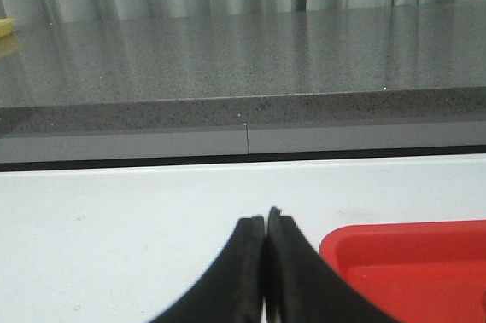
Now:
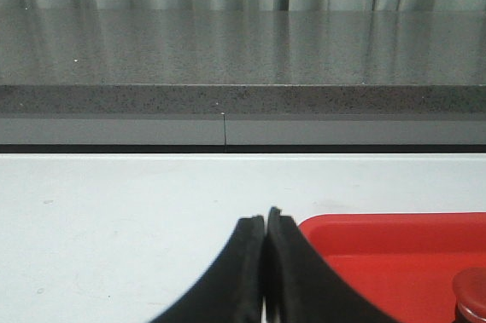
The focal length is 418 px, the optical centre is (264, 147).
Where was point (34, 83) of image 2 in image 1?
[63, 103]
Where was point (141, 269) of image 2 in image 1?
[172, 285]
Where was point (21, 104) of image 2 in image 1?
[52, 123]
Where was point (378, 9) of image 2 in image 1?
[398, 4]
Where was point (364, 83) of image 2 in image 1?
[385, 88]
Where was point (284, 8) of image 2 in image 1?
[302, 9]
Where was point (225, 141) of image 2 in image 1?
[248, 151]
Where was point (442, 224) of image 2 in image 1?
[470, 233]
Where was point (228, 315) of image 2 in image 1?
on the gripper
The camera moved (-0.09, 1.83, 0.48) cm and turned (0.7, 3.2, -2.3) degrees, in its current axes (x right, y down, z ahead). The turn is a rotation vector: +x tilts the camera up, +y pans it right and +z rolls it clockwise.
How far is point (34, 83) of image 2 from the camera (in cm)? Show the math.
Same point in image 1: (63, 103)
Lens distortion: small
Corrected for the turn = (63, 103) rotated by (-0.7, -3.2, 2.3) degrees = (36, 98)
Parallax in y = 98 - 83 = 15 px
Pixels from centre = 98 - 147 = -49 px
Depth = (focal length × move down - pixels from centre × move ahead) / parallax = (418 × 1.83 - (-49) × 0.48) / 15 = (764.94 - (-23.52)) / 15 = 788.46 / 15 = 52.6 cm
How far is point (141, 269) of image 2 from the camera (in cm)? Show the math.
Same point in image 1: (172, 285)
Lens distortion: small
Corrected for the turn = (172, 285) rotated by (-0.7, -3.2, 2.3) degrees = (141, 288)
Parallax in y = 288 - 269 = 19 px
Pixels from centre = 288 - 147 = 141 px
Depth = (focal length × move down - pixels from centre × move ahead) / parallax = (418 × 1.83 - 141 × 0.48) / 19 = (764.94 - 67.68) / 19 = 697.26 / 19 = 36.7 cm
